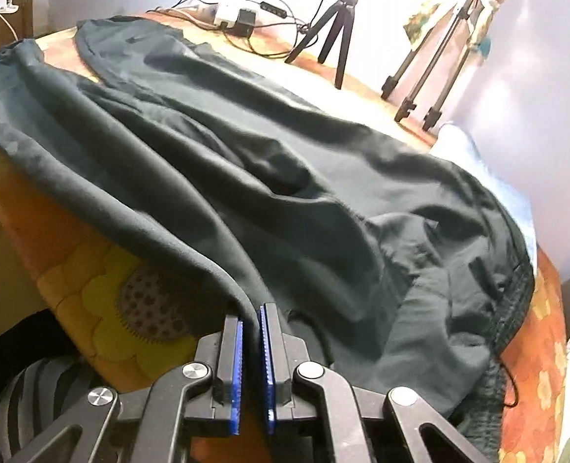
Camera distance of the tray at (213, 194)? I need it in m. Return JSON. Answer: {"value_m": null}
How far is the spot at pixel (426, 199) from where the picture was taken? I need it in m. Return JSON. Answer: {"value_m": 0.322}
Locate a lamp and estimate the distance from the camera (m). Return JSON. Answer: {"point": null, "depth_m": null}
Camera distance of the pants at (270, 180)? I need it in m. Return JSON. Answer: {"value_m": 0.249}
